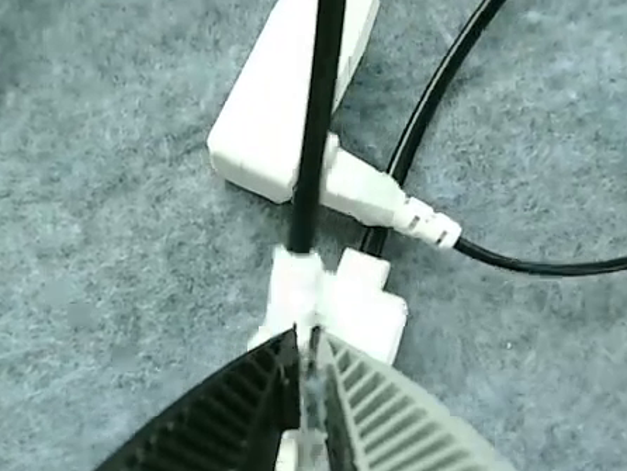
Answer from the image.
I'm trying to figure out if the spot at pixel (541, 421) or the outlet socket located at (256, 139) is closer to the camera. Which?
outlet socket located at (256, 139)
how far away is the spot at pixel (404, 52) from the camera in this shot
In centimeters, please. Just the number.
15.6
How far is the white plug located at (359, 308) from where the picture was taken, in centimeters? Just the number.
14.0
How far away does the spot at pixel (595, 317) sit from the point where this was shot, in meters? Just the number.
0.163
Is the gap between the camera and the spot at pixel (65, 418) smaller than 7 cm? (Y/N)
N
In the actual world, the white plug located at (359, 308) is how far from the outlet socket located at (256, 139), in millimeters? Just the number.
43
